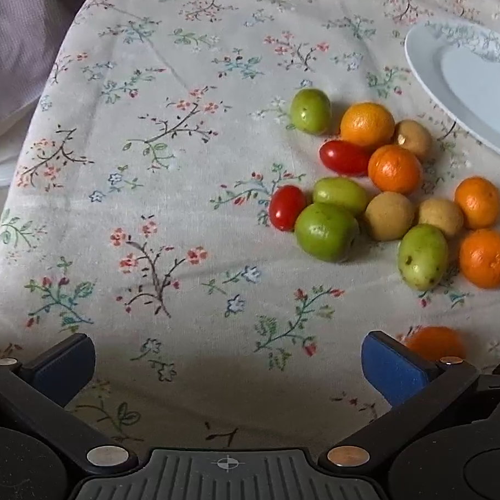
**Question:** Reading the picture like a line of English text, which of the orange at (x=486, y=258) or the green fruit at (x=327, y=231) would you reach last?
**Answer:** the orange

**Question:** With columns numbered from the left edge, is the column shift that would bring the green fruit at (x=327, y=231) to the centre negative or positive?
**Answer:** negative

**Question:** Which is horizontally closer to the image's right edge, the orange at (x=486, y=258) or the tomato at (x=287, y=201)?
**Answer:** the orange

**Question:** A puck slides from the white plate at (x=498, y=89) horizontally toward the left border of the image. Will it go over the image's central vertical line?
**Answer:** yes

